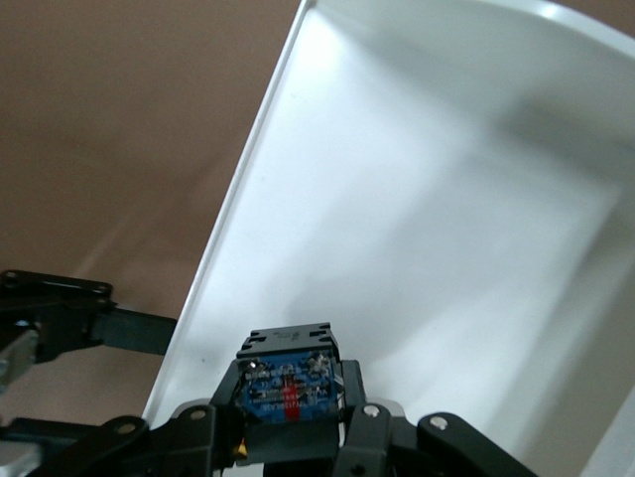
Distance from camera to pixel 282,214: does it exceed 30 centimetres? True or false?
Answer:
False.
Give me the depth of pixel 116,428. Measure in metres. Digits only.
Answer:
0.11
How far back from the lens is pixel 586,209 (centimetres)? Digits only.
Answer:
22
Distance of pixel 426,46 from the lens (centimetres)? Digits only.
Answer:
21
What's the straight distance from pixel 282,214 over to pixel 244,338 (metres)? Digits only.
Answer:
0.08
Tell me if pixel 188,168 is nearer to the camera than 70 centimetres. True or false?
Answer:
True.
